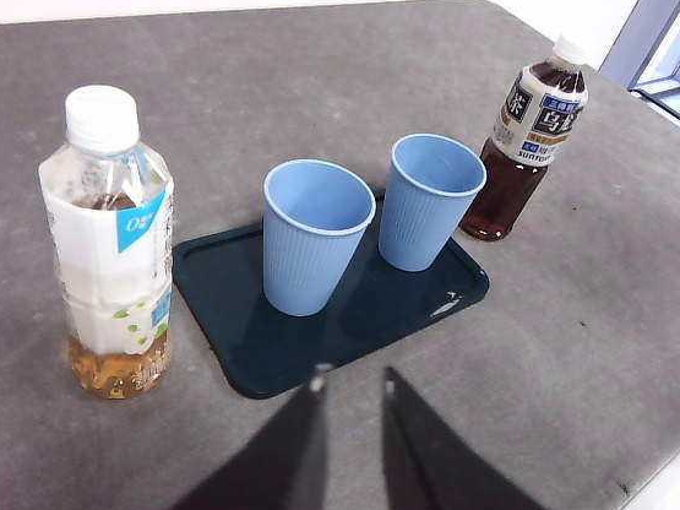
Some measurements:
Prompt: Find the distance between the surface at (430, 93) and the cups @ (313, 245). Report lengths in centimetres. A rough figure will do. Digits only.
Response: 48

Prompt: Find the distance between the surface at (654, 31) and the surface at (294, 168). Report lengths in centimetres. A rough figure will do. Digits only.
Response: 232

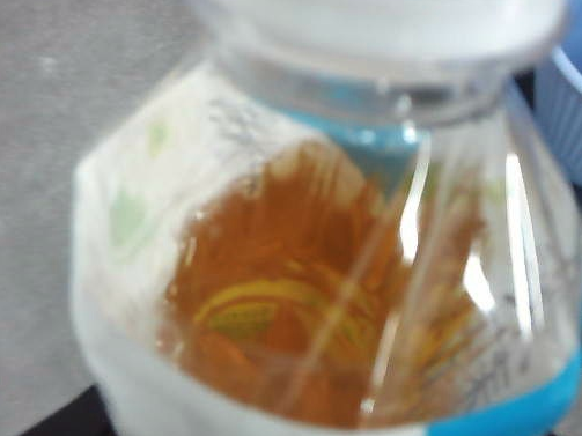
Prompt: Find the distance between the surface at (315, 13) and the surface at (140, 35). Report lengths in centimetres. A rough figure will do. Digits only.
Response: 12

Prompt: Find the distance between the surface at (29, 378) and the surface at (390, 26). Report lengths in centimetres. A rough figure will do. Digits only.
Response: 29

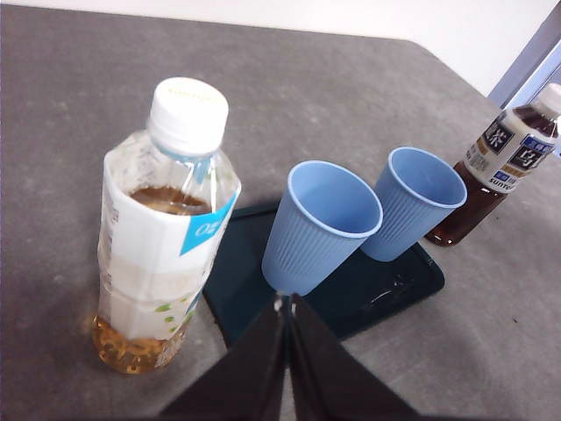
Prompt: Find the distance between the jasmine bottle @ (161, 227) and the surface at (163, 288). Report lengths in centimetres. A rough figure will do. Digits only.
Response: 5

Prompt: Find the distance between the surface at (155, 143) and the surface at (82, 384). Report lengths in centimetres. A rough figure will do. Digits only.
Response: 20

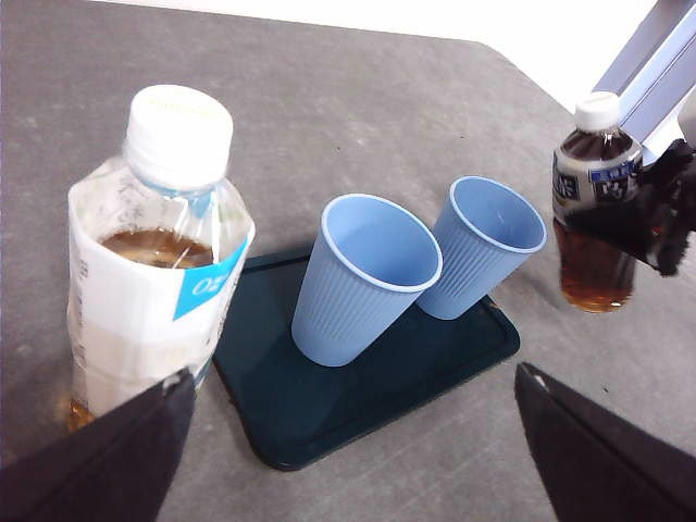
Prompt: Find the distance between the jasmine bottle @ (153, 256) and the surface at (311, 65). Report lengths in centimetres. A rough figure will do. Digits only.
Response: 59

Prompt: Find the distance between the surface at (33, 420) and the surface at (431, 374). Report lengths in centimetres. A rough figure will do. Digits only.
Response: 27

